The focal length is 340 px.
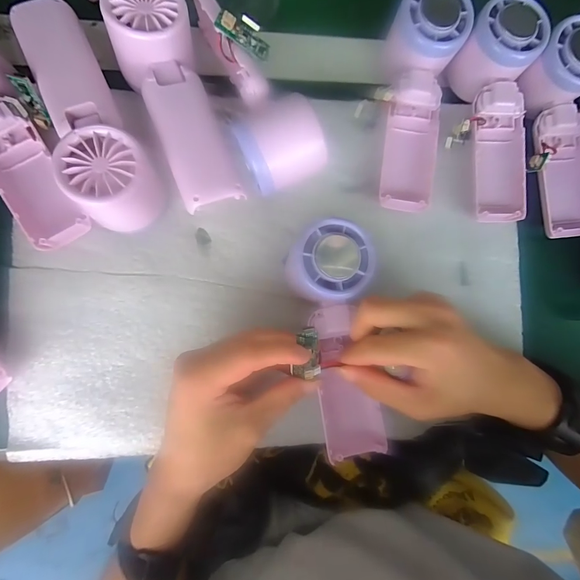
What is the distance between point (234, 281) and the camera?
272mm

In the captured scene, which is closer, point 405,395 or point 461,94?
point 405,395

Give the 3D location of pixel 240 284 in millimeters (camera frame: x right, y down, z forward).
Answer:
(-39, -4, 272)

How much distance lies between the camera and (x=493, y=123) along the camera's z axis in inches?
10.93

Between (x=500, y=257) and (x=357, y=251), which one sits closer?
(x=357, y=251)

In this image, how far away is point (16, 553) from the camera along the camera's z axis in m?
0.90

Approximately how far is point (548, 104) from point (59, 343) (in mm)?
433

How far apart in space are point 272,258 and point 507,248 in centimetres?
20.2

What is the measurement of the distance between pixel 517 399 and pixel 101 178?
0.30 m

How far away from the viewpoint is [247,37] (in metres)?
0.24

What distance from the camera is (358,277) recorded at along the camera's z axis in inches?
8.91

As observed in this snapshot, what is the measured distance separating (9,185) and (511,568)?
1.498 feet

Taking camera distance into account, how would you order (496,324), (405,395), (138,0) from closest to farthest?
(405,395) → (138,0) → (496,324)

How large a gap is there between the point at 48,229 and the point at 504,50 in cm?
36.7

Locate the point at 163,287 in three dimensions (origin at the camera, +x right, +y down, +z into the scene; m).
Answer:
(-0.097, -0.001, 0.263)

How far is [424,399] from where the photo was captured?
0.671 feet

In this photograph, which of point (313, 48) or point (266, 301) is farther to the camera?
point (313, 48)

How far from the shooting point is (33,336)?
25.2 cm

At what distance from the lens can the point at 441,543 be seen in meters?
0.25

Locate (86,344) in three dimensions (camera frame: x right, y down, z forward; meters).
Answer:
(-0.152, 0.041, 0.256)

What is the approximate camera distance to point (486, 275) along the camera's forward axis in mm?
282

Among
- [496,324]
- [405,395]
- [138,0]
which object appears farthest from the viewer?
[496,324]

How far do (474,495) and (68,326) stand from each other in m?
0.39
